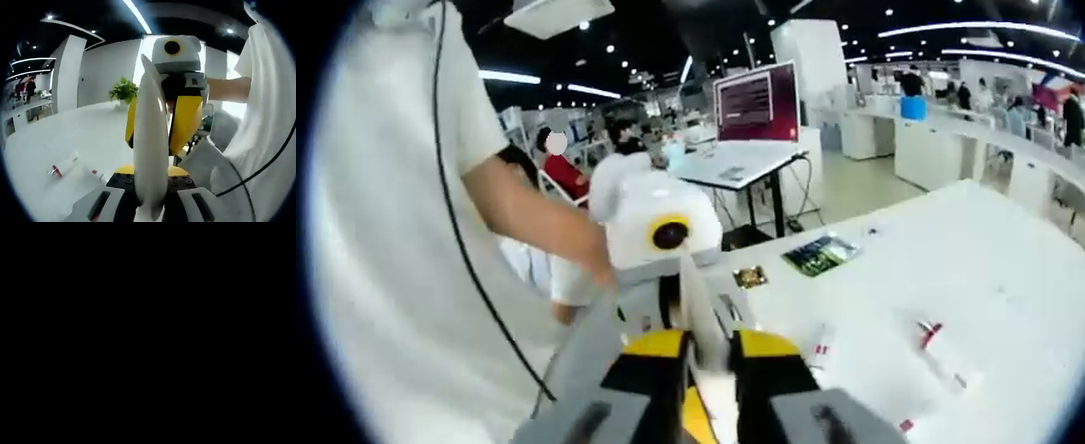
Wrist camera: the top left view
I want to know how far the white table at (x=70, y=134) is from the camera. about 0.42 m
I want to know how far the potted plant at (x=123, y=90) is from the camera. about 0.97 m
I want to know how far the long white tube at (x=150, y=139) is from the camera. about 0.06 m
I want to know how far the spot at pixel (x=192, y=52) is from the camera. about 0.11 m
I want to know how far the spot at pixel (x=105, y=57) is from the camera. about 2.23 m
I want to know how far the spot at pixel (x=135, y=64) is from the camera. about 2.19 m
